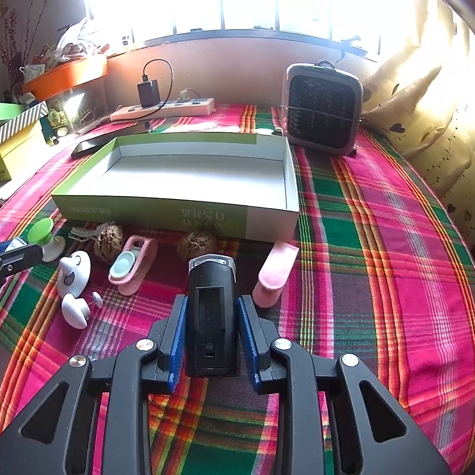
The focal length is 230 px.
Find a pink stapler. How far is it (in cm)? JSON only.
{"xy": [274, 274], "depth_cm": 13.4}
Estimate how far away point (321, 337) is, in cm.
12.6
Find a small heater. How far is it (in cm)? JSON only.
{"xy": [320, 98], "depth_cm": 22.9}
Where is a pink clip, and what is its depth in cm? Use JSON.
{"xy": [142, 262], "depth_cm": 16.0}
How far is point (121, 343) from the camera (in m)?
0.132
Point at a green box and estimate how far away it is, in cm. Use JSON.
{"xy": [227, 183], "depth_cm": 23.7}
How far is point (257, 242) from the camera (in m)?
0.182
